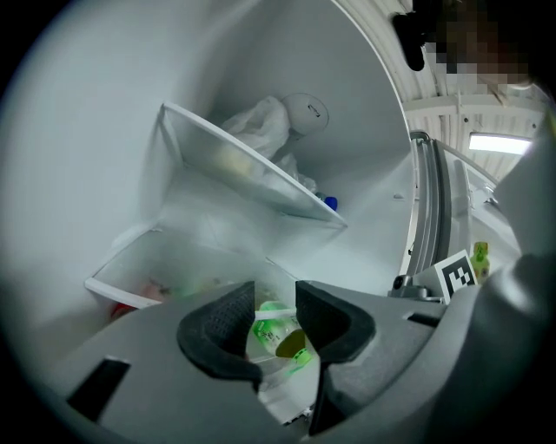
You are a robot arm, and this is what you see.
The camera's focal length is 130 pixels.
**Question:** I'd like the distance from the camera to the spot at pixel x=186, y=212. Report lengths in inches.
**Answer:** Approximately 13.4 inches.

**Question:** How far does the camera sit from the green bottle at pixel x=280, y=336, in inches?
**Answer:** Approximately 8.9 inches.

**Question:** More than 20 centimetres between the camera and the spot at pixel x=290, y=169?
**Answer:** Yes.

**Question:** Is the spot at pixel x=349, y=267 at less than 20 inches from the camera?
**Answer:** Yes.

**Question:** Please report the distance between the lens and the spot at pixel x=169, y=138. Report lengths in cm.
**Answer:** Approximately 15.0 centimetres.

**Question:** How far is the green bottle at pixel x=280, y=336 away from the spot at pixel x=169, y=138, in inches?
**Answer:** Approximately 16.7 inches.

